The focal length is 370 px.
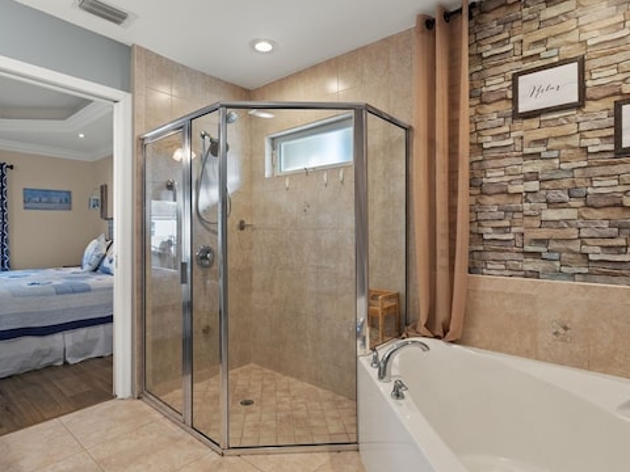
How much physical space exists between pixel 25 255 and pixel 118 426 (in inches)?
160

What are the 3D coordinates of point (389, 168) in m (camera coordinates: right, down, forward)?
(0.45, -0.42, 2.32)

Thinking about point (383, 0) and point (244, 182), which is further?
point (244, 182)

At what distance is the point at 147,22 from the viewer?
220cm

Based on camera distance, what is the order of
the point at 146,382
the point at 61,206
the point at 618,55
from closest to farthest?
the point at 618,55, the point at 146,382, the point at 61,206

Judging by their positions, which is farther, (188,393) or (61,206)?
(61,206)

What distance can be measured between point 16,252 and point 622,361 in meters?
6.23

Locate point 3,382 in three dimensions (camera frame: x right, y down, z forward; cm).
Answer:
(-232, 109, 266)

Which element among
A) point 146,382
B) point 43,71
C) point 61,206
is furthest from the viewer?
point 61,206

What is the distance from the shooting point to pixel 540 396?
5.59 feet

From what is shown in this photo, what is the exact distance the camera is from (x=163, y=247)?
96.0 inches

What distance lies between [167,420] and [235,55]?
2.49 metres

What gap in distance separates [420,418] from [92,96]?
2571 millimetres

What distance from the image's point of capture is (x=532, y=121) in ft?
6.38

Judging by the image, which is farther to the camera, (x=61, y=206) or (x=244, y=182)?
(x=61, y=206)

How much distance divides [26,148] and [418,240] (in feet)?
17.7

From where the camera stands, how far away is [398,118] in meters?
2.36

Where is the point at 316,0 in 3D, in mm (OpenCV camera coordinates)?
(6, -1308, 2051)

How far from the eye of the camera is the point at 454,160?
2.13 metres

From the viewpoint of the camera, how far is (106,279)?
351 cm

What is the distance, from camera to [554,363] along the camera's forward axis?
1.89m

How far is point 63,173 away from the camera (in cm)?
527

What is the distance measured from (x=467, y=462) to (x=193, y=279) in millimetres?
1700
